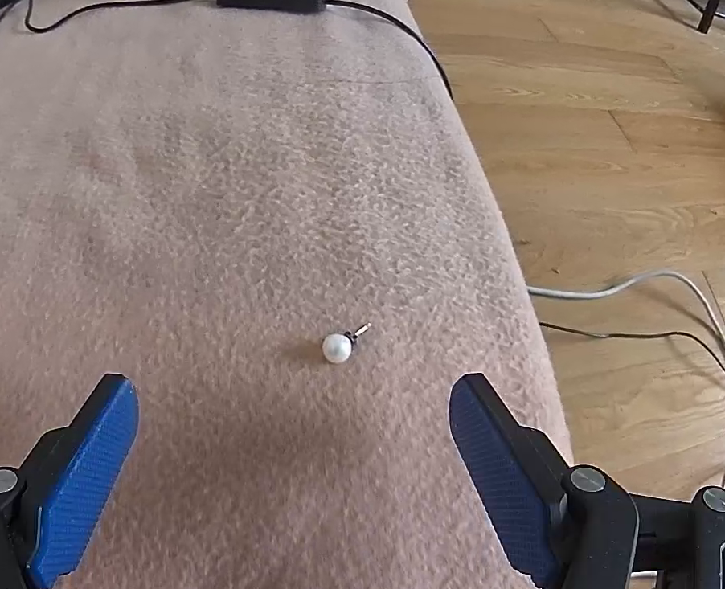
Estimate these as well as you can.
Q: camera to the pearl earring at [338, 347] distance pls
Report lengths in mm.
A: 147 mm from the camera.
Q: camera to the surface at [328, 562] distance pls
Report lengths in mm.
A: 118 mm from the camera.
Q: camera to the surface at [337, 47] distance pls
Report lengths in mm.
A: 241 mm from the camera.
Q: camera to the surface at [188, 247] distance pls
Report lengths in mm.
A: 166 mm from the camera.
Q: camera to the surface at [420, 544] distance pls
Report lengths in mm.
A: 123 mm from the camera.
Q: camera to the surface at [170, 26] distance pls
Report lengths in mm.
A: 253 mm from the camera.
